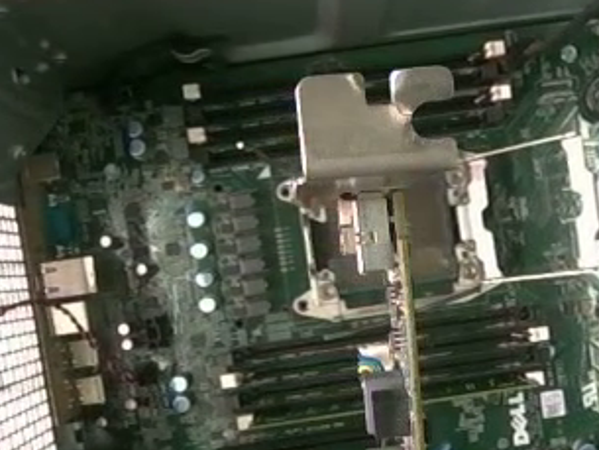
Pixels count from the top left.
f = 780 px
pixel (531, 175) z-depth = 375 millimetres.
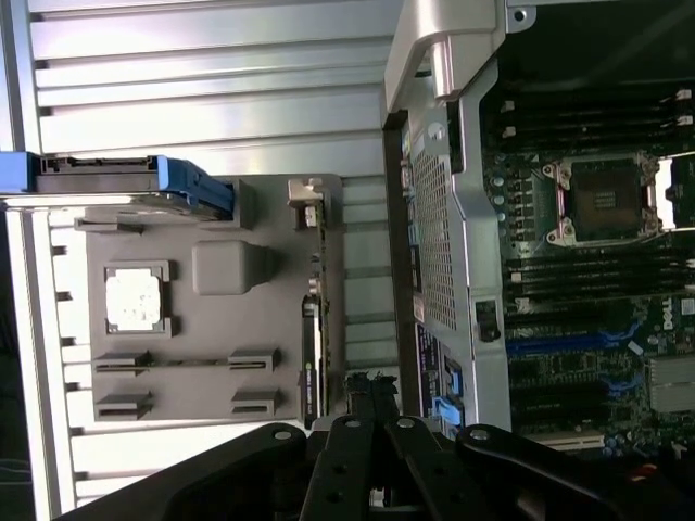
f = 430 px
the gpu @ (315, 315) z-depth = 291 millimetres.
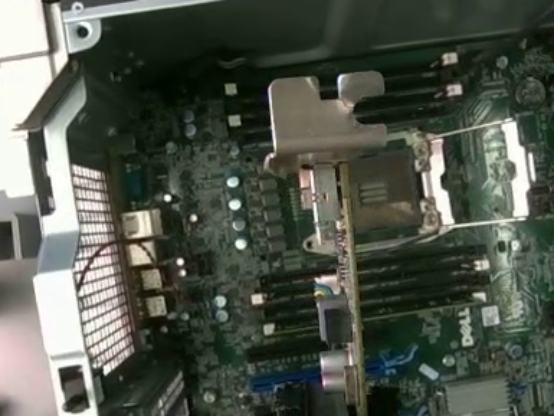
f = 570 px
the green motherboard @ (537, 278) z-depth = 374 millimetres.
